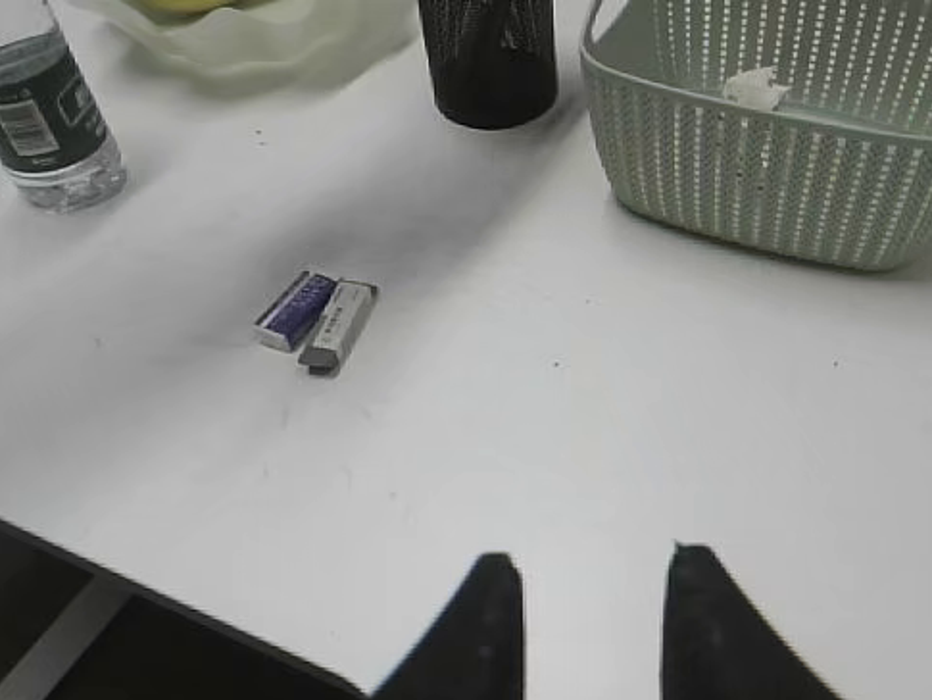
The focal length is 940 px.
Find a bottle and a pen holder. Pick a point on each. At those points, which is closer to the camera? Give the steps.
Bottle: at (47, 104), depth ≈ 47.8 cm
Pen holder: at (490, 60), depth ≈ 54.0 cm
Compare the depths: 47.8 < 54.0
Closer: bottle
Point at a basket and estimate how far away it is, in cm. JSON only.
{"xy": [802, 162], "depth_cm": 43.0}
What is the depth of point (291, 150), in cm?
55.6
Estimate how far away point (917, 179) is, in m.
0.421
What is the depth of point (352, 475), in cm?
41.0
